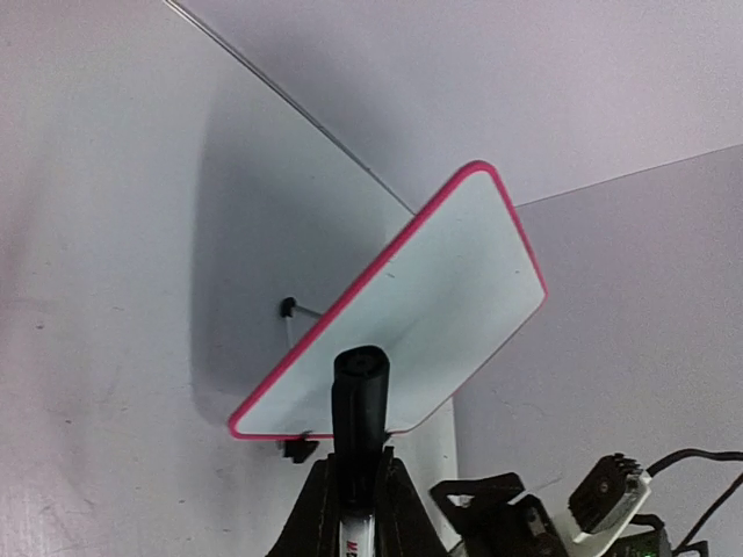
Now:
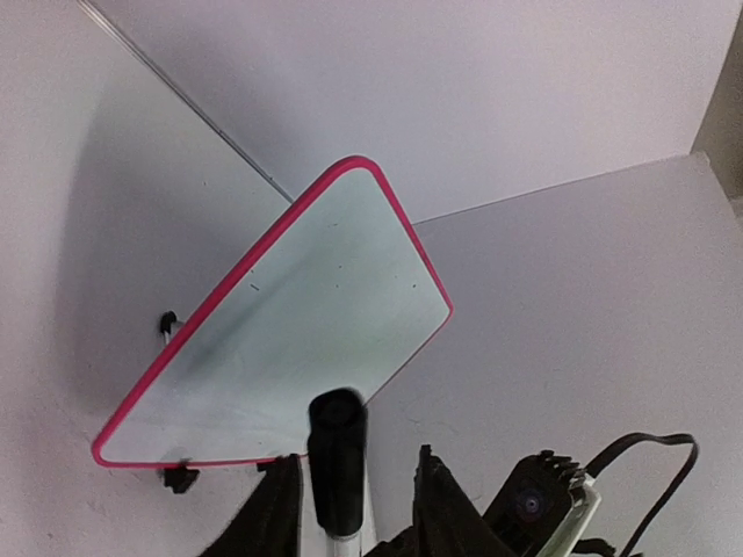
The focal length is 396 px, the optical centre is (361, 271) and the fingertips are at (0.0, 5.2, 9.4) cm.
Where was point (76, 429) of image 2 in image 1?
[209, 405]
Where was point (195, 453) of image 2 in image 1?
[316, 426]
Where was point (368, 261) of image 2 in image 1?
[482, 251]
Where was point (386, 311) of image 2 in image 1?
[491, 296]
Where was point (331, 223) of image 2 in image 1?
[455, 218]
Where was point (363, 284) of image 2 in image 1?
[476, 272]
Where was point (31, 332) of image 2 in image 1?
[170, 318]
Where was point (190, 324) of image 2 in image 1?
[333, 310]
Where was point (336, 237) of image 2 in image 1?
[458, 230]
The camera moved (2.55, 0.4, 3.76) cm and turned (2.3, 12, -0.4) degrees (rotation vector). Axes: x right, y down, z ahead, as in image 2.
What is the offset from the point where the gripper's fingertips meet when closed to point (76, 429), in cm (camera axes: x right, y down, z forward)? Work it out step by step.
Same point in image 1: (209, 405)
Lens distortion: too large to triangulate
Estimated depth ≈ 22.8 cm
Right of the camera ≈ -21.5 cm
Down from the camera ≈ 11.9 cm
Offset = (right, down, depth) − fingertips = (-21.5, 11.9, 22.8) − (0.0, 5.2, 9.4) = (-21.5, 6.7, 13.4) cm
Would closing now pinch that exact spot? no
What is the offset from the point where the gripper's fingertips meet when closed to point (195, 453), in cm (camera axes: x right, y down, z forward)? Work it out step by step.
Same point in image 1: (316, 426)
Lens distortion: too large to triangulate
Estimated depth ≈ 29.2 cm
Right of the camera ≈ -14.1 cm
Down from the camera ≈ 15.4 cm
Offset = (right, down, depth) − fingertips = (-14.1, 15.4, 29.2) − (0.0, 5.2, 9.4) = (-14.1, 10.2, 19.8) cm
Would closing now pinch that exact spot? no
